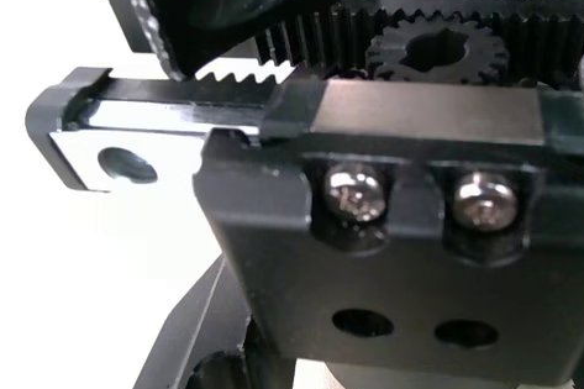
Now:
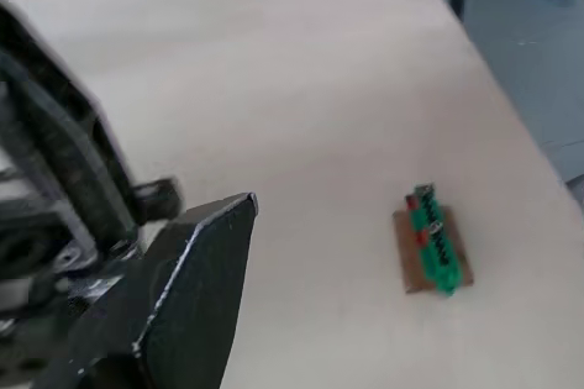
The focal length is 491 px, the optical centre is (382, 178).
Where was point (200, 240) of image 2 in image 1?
on the gripper
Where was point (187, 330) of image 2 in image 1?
on the gripper
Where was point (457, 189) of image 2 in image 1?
out of view
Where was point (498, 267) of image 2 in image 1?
out of view
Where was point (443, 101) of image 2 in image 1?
out of view
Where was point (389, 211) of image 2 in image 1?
out of view
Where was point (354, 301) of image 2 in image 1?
out of view
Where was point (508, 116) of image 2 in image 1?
out of view
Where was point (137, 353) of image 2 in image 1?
on the gripper
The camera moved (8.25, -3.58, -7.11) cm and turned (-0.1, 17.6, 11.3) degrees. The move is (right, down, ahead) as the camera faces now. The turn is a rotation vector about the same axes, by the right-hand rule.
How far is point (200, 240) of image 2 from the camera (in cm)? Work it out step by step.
Same point in image 1: it moves with the camera, so can't triangulate
Depth ≈ 7.4 cm
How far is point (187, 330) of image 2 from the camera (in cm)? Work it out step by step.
Same point in image 1: it moves with the camera, so can't triangulate
Depth ≈ 6.8 cm
